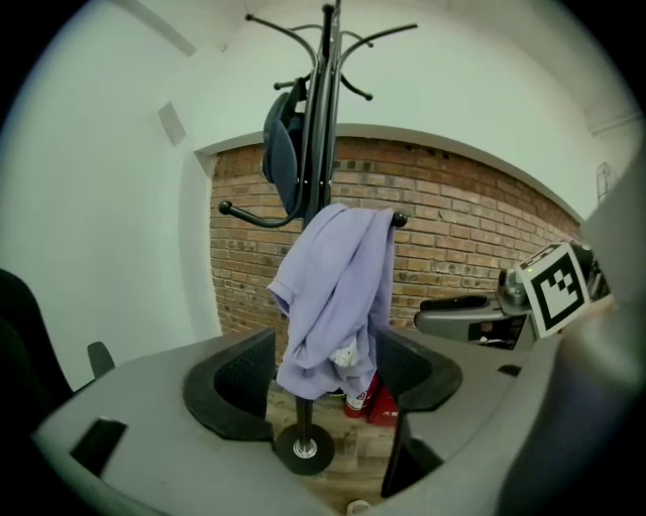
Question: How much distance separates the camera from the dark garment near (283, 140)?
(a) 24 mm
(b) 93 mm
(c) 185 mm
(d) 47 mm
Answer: c

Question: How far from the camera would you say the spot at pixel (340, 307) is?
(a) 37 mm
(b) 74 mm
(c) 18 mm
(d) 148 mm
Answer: d

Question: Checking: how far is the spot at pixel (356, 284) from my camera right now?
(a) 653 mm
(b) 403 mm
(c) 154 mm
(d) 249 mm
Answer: c

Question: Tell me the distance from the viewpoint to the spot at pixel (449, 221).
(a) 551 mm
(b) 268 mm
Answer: a

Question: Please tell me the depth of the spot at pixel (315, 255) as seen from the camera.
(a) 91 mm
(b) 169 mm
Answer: b

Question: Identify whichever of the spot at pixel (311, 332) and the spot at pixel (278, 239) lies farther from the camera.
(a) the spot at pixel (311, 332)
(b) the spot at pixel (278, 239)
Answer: b

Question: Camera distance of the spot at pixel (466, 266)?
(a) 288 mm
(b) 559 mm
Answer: b

